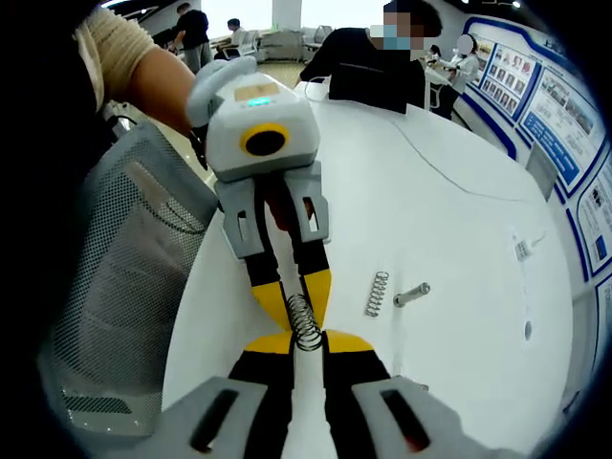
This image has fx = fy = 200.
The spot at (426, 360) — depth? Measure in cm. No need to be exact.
18 cm.
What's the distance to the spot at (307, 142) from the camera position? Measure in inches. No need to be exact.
5 in.
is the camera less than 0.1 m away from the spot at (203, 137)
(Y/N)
N.
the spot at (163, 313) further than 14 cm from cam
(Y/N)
Y.
